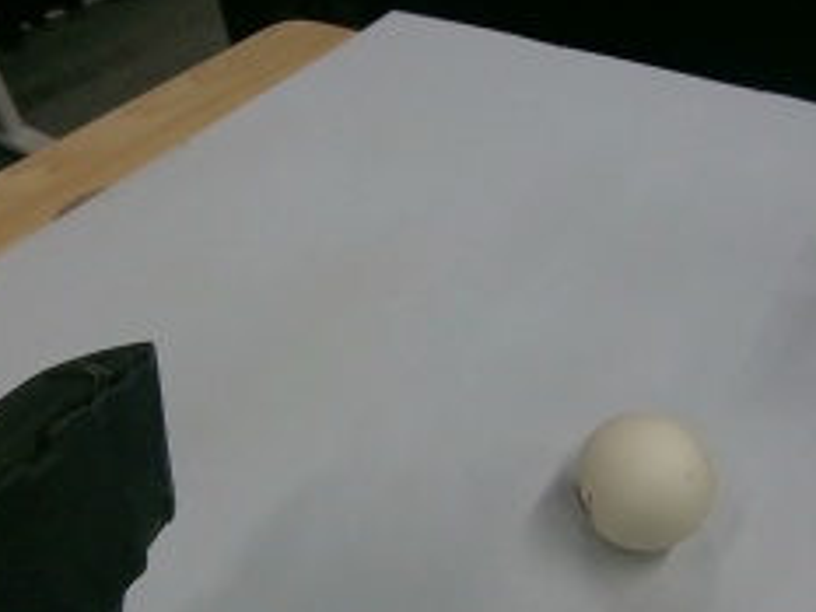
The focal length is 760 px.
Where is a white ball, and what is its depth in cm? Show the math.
Position in the image: (646, 484)
Opposite edges: (576, 482), (712, 482)
Size in pixels = 712 − 576 = 136 px
Real size ≈ 3.7 cm
Depth = focal length × real size ÷ size in pixels = 760 × 3.7 ÷ 136 = 20.7 cm
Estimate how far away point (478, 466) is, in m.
0.252
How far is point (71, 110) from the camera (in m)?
1.790
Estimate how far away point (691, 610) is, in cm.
21.5
